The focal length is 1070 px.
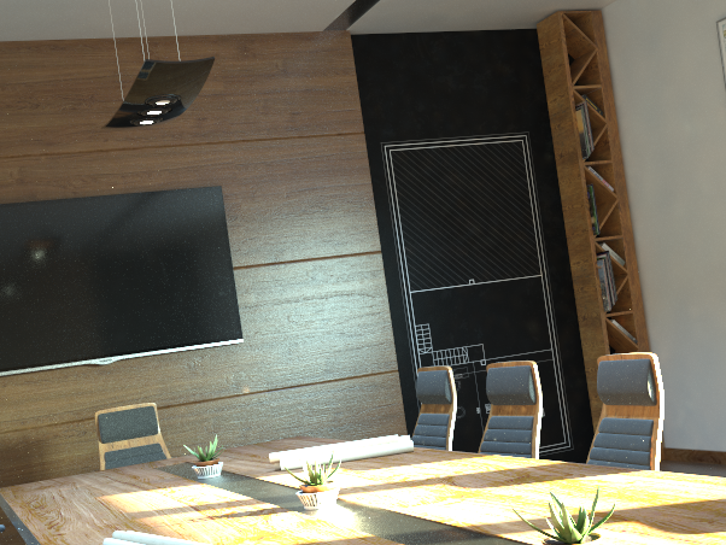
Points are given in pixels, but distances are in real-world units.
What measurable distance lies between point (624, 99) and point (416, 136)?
5.59 ft

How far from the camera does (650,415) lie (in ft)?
13.7

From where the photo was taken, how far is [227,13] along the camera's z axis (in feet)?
24.9

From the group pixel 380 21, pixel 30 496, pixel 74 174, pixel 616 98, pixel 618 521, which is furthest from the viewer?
pixel 616 98

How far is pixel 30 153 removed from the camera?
24.3ft

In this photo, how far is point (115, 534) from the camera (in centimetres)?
324

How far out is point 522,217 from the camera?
29.5ft

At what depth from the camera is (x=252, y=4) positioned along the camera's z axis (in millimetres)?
7473

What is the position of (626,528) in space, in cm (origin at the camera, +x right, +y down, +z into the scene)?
(63, 61, 254)

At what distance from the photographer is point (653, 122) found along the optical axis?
8.50m

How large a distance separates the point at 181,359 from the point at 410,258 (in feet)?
6.73

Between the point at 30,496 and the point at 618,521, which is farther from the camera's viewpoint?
the point at 30,496

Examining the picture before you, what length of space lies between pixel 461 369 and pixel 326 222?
5.38ft

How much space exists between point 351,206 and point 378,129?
2.33 feet

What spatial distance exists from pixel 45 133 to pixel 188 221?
116cm

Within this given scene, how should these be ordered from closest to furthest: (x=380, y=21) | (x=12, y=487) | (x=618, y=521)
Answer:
(x=618, y=521) < (x=12, y=487) < (x=380, y=21)

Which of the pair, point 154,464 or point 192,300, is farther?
point 192,300

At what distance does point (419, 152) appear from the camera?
28.5 ft

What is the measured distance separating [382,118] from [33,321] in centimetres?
318

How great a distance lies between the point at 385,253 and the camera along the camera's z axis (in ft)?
27.8

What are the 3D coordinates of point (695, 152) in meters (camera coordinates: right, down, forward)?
(2.46, -0.88, 8.10)

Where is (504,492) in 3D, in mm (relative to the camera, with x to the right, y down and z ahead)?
(442, 686, 3307)
